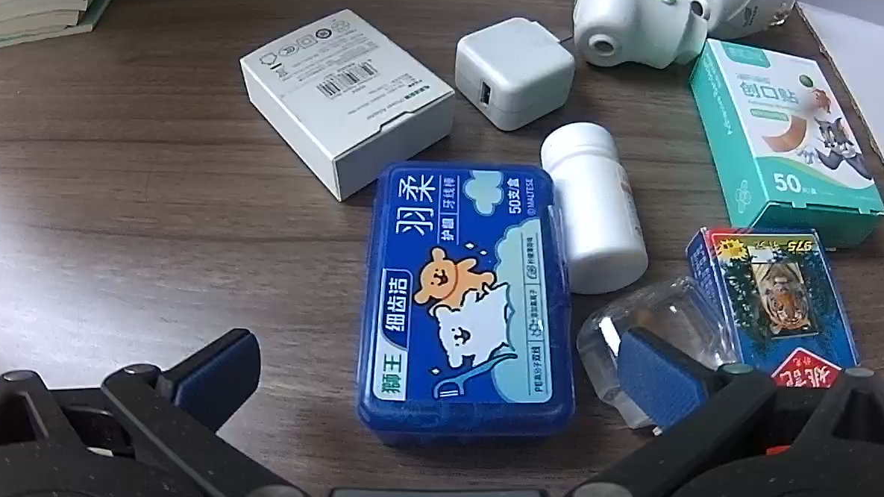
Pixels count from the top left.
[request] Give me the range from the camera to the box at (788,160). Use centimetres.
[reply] 19.7 cm.
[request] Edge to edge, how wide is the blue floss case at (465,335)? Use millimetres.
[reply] 59 mm.
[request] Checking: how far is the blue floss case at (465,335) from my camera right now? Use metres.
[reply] 0.152 m.
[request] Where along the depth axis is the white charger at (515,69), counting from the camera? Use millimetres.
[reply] 223 mm.
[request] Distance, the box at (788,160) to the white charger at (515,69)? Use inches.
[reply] 4.8 in.
